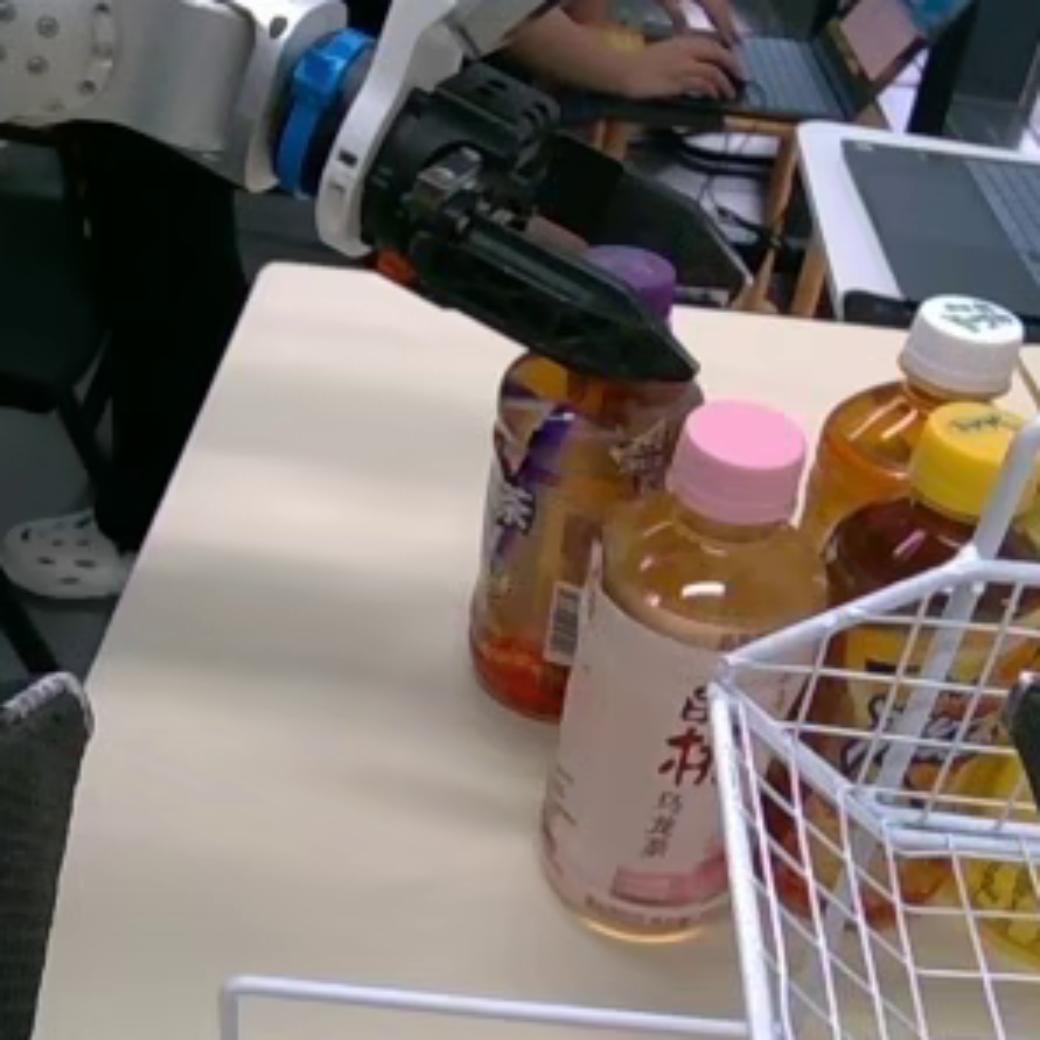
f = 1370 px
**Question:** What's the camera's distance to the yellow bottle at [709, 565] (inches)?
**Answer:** roughly 13.4 inches

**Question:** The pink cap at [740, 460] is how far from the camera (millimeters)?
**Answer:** roughly 331 millimeters

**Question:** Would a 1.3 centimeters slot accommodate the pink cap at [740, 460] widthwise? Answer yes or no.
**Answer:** no

